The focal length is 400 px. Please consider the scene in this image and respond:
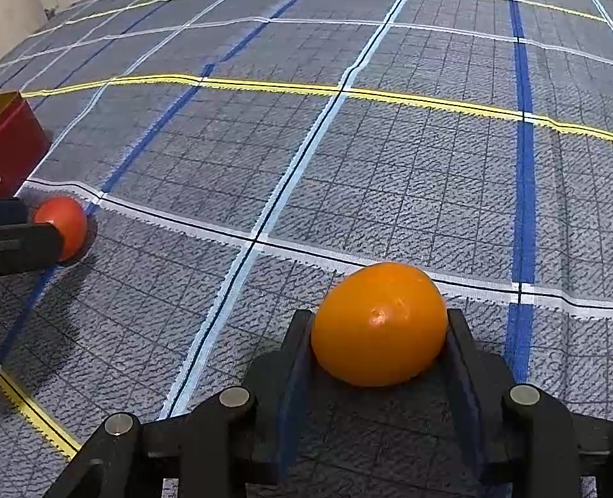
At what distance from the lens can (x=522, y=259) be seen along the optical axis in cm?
13.1

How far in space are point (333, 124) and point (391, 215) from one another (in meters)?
0.068

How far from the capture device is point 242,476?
0.223 ft

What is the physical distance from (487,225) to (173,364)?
0.130 metres

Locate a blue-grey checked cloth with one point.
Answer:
[443,168]

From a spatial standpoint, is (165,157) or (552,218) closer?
(552,218)

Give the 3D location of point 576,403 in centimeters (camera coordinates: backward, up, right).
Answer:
(-9.6, -5.1, 8.2)

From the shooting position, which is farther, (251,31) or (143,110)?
(251,31)

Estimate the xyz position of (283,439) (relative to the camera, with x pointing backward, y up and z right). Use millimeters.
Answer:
(-74, -38, -6)

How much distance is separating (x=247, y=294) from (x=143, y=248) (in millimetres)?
59

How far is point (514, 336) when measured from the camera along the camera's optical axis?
0.377ft

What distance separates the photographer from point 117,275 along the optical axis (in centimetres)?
16.2

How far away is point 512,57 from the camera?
0.704 feet

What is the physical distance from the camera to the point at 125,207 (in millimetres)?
187

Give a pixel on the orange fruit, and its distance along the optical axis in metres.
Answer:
[379, 323], 0.096 metres

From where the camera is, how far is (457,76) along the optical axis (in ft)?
0.679

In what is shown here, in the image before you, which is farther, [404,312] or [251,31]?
[251,31]

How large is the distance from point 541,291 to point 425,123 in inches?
4.08

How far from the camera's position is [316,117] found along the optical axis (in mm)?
201
